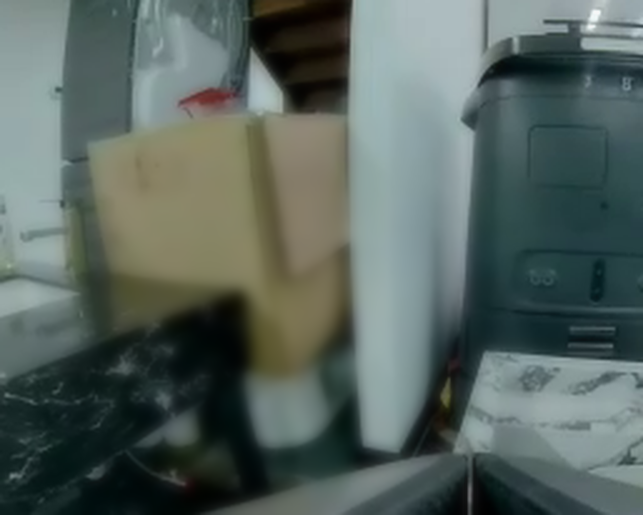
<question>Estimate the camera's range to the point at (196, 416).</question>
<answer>1280 mm.</answer>
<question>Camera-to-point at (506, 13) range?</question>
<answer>1582 mm.</answer>
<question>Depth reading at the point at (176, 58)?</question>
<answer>1358 mm.</answer>
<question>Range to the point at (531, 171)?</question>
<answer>680 mm.</answer>
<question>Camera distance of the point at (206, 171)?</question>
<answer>671 mm.</answer>
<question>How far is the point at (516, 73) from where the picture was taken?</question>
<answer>668 mm.</answer>
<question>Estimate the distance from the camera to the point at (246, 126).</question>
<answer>601 mm.</answer>
